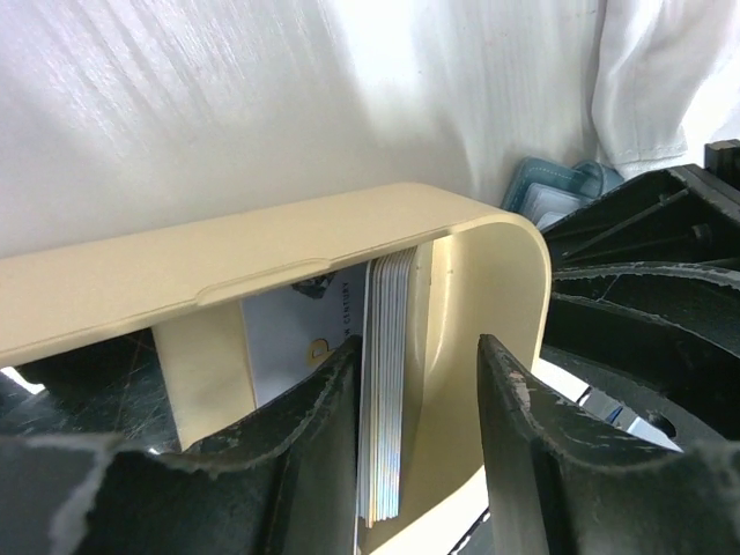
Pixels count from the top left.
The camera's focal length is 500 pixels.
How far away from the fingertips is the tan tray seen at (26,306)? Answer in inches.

3.7 inches

